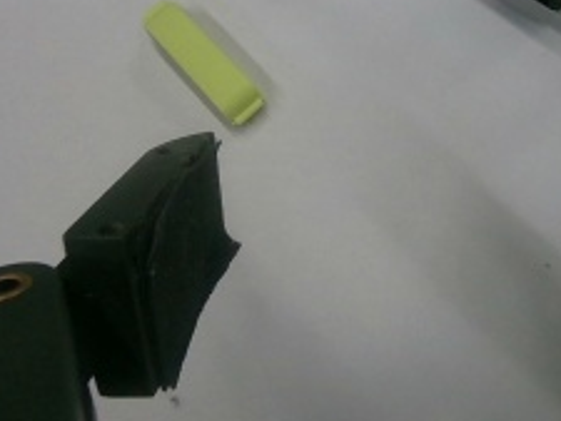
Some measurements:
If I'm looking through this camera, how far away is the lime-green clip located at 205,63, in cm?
17.4 cm
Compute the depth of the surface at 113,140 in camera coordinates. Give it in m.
0.192 m
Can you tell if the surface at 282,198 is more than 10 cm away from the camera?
yes
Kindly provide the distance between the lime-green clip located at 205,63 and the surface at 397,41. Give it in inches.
2.4 in
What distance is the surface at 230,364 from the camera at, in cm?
15.0 cm
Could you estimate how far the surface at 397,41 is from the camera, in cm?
16.3 cm
